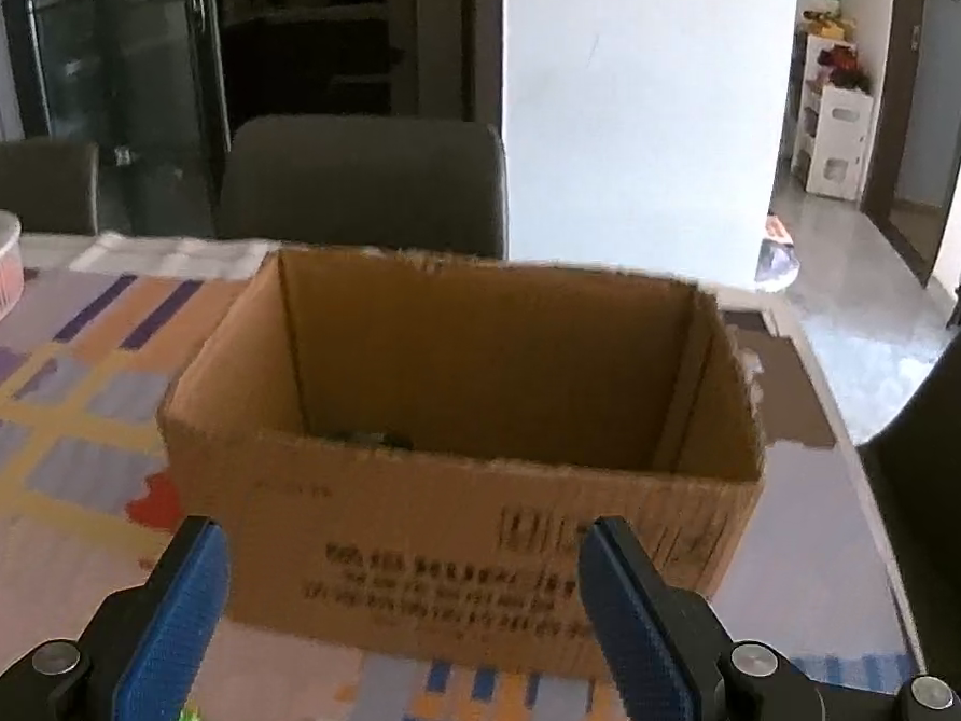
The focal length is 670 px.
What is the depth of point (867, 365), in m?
1.72
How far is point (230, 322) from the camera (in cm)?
30.1
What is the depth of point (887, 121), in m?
2.53
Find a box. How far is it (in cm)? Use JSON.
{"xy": [553, 400], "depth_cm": 36.8}
